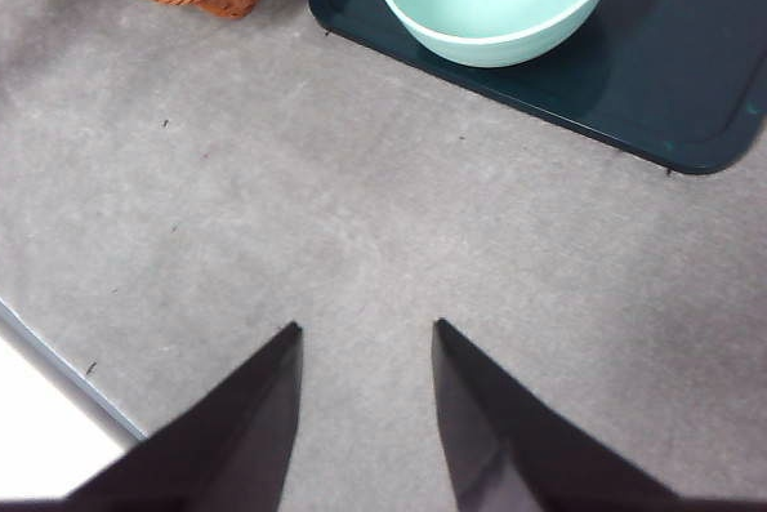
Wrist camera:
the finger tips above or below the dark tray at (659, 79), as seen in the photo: below
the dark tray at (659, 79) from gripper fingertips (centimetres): 25
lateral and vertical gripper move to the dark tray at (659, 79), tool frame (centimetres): right 15; up 2
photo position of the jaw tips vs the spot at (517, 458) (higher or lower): higher
